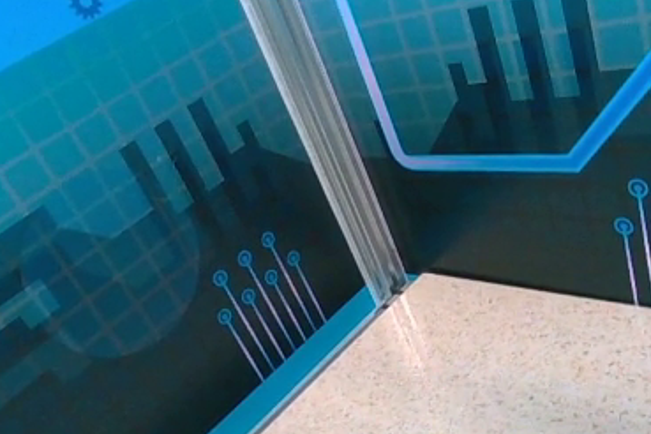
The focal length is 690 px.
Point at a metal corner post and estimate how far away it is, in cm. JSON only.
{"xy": [321, 99], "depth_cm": 76.6}
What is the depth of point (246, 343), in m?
0.787
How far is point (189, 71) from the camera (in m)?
0.688
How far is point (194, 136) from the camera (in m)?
0.703
